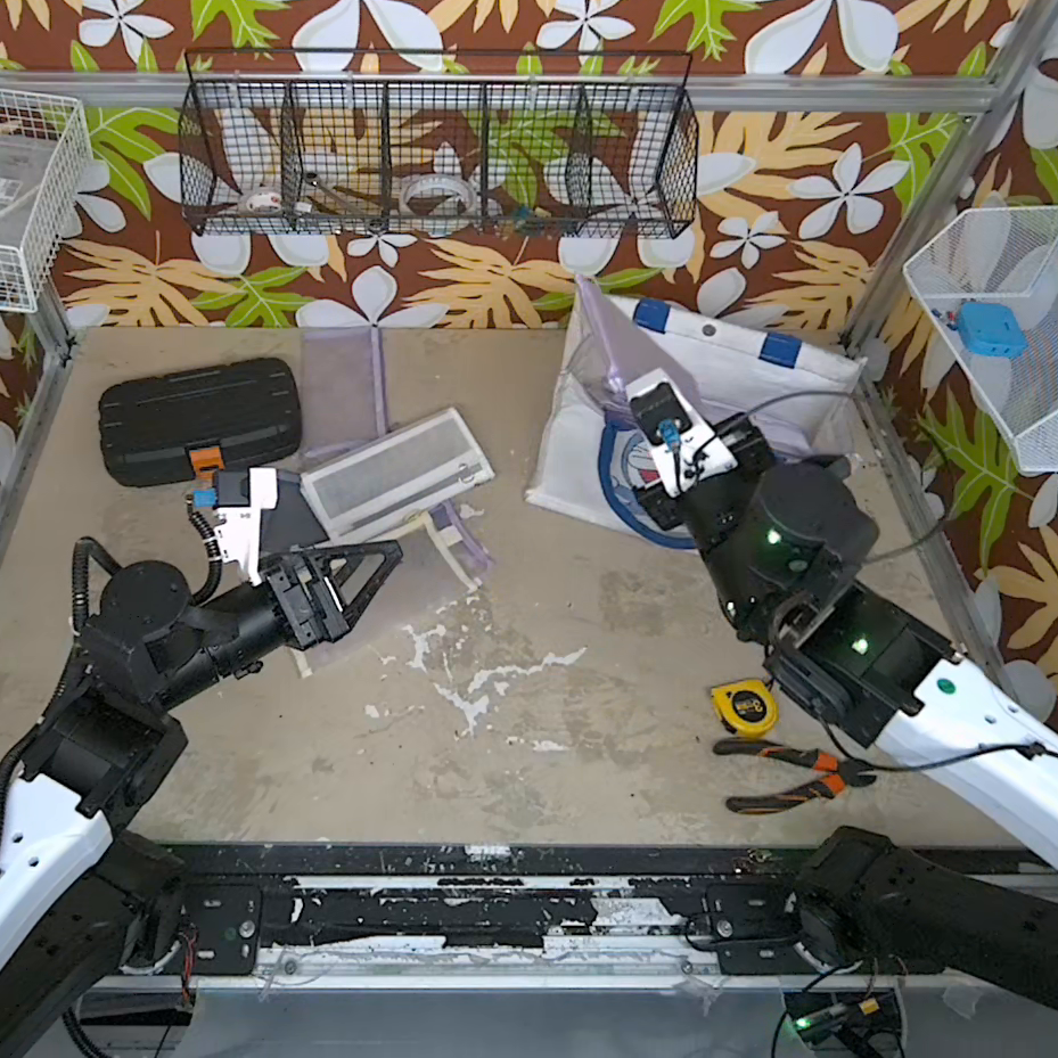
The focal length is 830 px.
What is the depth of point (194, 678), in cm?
59.5
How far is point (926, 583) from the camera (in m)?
0.99
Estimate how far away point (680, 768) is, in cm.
85.4
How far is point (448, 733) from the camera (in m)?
0.87
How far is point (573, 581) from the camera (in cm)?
98.7
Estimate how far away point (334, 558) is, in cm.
60.5
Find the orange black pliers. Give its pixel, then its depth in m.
(831, 774), 0.842 m
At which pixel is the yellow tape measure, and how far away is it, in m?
(737, 714), 0.854 m
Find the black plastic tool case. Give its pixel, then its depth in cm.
(208, 421), 107.1 cm
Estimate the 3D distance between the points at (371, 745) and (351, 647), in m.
0.11
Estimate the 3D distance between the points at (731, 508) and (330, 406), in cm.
66.3
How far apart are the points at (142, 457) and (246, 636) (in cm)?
47.3
